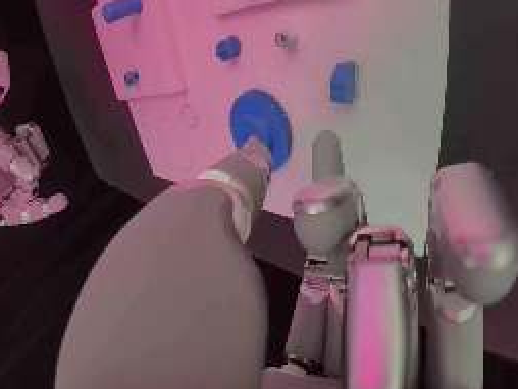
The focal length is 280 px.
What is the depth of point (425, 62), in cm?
15.1
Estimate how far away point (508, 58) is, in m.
0.121
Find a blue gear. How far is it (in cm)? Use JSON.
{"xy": [260, 115], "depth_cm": 23.2}
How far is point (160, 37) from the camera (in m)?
0.247
